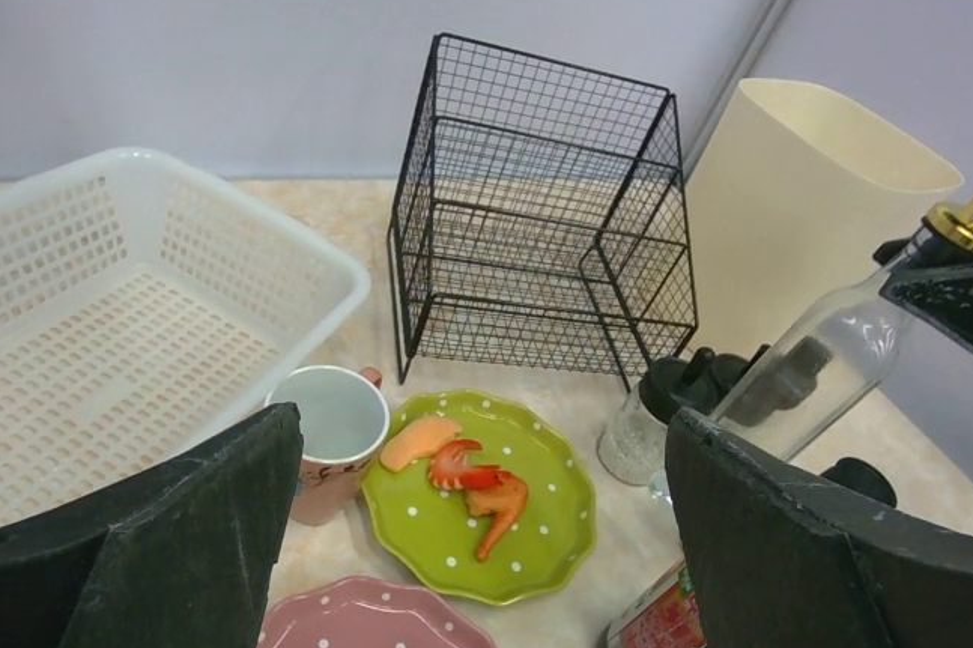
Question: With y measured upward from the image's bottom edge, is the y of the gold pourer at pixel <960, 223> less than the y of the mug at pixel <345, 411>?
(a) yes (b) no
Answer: (b)

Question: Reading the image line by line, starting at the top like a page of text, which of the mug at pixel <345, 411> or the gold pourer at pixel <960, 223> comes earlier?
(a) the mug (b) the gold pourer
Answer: (b)

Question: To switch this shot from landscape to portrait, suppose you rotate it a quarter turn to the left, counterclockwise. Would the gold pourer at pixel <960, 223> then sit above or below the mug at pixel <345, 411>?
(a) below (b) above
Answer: (b)

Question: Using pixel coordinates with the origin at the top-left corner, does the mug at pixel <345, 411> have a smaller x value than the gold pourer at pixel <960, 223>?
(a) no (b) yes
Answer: (b)

